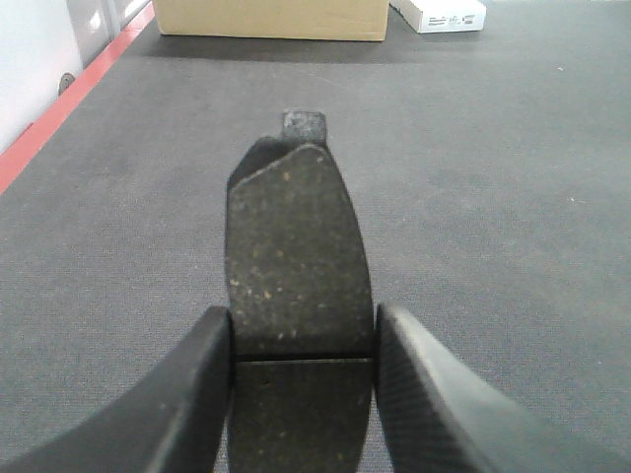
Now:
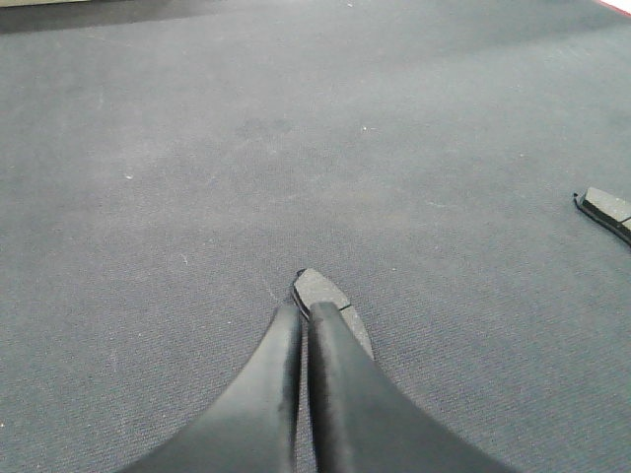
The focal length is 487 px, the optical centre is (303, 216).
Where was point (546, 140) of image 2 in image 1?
out of view
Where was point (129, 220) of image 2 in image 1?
hidden
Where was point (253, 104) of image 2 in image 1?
[449, 155]
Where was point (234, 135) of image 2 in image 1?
[427, 182]
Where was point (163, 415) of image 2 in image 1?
hidden
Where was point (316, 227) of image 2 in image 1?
[510, 294]
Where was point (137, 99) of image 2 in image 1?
[338, 133]
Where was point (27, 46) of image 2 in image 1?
[248, 73]
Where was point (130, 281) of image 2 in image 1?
hidden
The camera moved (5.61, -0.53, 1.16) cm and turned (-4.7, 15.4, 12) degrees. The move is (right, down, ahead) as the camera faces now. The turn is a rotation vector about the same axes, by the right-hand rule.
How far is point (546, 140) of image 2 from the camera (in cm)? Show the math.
Match in image 1: out of view, so can't triangulate
Estimated depth ≈ 57.5 cm
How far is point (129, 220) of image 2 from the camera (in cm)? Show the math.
Match in image 1: hidden, so can't triangulate
Estimated depth ≈ 46.4 cm
